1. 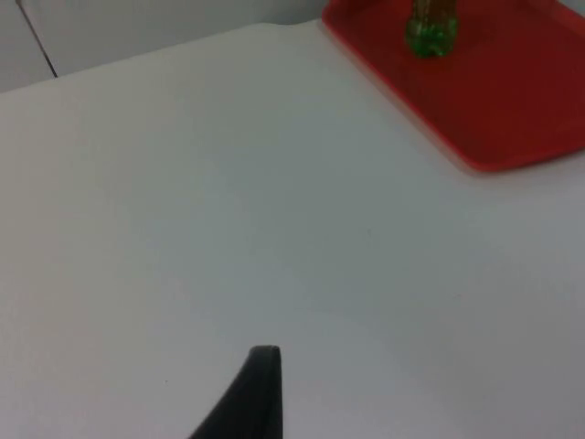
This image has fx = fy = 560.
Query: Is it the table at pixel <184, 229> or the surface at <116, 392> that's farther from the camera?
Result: table at pixel <184, 229>
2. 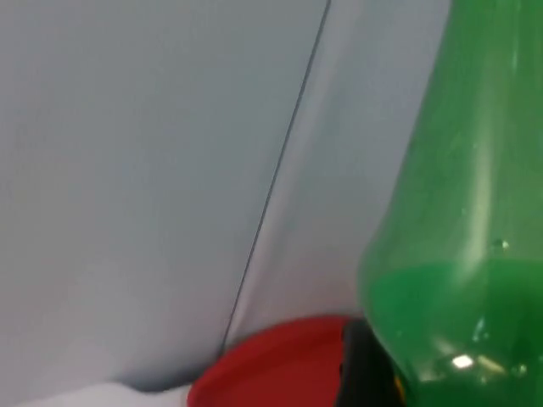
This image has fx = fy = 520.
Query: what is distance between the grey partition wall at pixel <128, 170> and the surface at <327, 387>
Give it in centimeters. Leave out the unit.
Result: 38.8
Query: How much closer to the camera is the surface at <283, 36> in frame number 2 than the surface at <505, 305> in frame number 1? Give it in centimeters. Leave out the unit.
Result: 13.0
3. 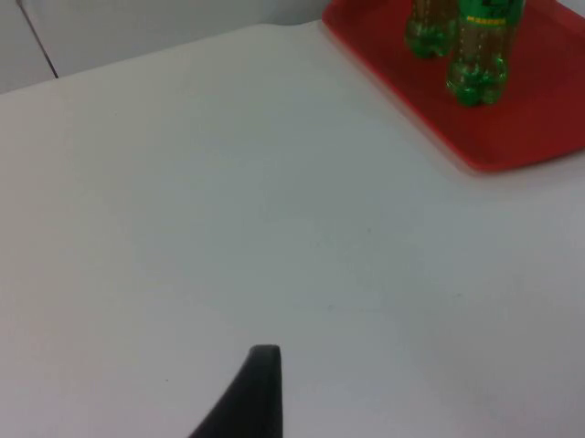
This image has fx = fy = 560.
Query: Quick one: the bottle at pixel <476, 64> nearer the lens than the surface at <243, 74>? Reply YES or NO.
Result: YES
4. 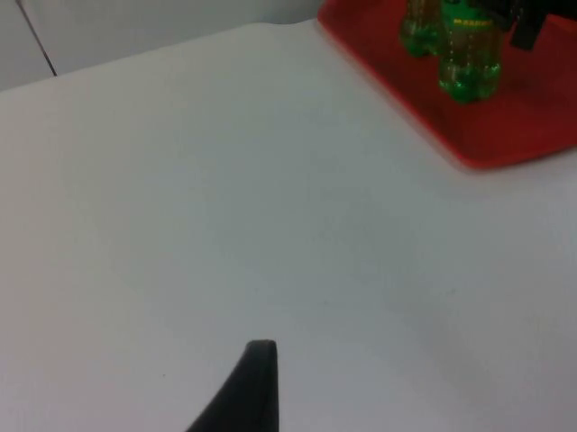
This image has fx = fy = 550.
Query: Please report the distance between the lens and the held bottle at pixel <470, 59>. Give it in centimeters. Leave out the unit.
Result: 55.7
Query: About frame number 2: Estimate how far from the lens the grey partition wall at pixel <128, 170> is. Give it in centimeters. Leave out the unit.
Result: 34.2
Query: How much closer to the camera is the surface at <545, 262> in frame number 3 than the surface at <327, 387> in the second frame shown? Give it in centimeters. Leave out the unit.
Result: 14.7
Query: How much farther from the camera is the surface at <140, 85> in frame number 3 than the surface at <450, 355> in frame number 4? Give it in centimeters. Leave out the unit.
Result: 26.5
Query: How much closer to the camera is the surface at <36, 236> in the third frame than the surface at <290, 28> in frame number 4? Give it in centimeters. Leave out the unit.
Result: 19.3
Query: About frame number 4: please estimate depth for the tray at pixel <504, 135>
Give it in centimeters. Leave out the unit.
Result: 55.7
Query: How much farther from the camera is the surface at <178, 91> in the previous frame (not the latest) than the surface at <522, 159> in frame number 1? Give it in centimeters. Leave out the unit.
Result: 15.0
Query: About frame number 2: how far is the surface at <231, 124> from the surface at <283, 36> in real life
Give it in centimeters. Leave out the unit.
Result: 6.7
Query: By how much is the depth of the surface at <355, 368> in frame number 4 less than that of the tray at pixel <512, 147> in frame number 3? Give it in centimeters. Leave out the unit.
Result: 13.5
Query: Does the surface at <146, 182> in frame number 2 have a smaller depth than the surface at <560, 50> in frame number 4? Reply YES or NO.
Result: YES
